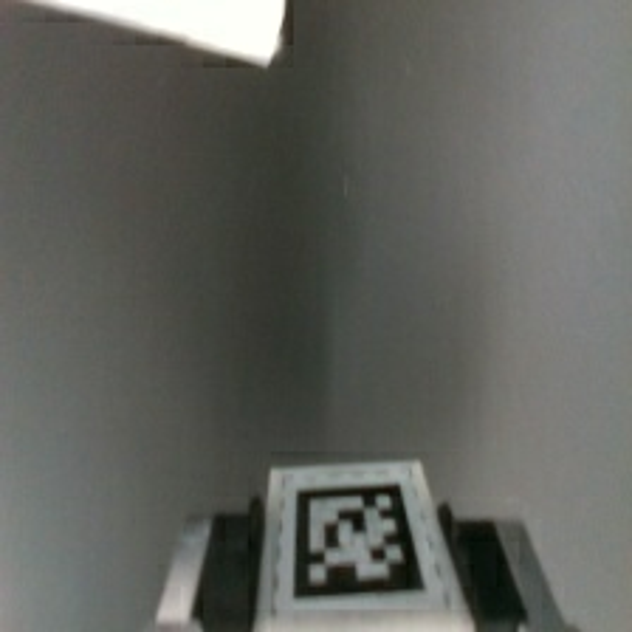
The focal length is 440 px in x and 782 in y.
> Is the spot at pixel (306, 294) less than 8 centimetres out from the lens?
No.
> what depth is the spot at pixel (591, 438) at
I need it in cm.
Roughly 12.5 centimetres from the viewpoint.
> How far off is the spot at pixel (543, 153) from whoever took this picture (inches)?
The depth is 4.4 inches.
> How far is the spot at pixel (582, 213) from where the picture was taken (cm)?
Roughly 11.5 centimetres.
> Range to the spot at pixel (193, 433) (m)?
Close to 0.119 metres.
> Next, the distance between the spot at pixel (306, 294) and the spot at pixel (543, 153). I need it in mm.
Close to 63 millimetres.
